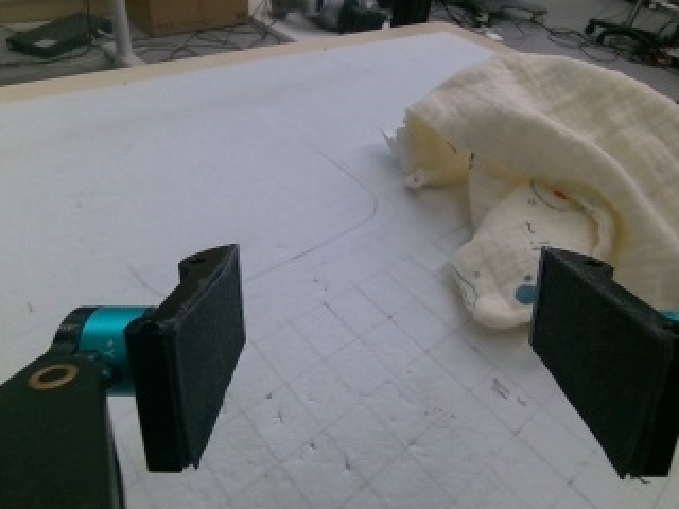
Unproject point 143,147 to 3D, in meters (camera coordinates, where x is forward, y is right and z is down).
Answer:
(0.295, -0.126, -0.069)

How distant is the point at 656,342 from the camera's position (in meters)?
0.066

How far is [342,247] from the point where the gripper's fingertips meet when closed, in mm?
136

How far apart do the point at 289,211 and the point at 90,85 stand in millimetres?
211

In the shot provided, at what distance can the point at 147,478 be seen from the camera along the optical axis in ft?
0.500

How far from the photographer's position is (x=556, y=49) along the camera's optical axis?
2808mm

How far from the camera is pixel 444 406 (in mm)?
185

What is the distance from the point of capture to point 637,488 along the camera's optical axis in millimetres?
170

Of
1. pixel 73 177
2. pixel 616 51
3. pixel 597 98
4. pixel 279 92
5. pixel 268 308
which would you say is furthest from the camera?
pixel 616 51

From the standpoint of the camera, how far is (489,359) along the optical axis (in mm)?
205

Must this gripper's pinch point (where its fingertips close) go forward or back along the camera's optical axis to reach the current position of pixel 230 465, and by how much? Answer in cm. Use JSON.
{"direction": "forward", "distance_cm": 4.5}

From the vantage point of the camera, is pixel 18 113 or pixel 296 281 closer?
pixel 296 281

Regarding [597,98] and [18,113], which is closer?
[597,98]

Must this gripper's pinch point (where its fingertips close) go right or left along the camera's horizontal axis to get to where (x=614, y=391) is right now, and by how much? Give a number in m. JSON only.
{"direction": "right", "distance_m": 0.035}

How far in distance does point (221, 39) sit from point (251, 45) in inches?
6.16

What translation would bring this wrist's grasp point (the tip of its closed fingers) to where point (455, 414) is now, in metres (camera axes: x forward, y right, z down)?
(0.070, 0.035, 0.057)

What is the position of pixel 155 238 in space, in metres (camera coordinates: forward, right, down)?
(0.235, -0.093, -0.008)

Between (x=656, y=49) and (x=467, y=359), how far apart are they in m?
3.615

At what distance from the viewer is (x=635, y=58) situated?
9.521 ft

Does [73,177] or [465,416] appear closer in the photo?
[465,416]

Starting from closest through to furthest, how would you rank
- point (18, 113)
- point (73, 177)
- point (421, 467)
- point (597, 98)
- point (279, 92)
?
point (421, 467) < point (597, 98) < point (73, 177) < point (18, 113) < point (279, 92)

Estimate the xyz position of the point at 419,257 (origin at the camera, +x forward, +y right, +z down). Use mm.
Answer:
(250, 43, 2)

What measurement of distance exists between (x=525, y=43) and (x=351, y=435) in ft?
10.475

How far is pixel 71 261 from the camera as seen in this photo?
0.712 ft

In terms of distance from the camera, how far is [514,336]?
0.712 ft

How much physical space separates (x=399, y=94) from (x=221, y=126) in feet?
0.547

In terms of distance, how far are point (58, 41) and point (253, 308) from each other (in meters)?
2.138
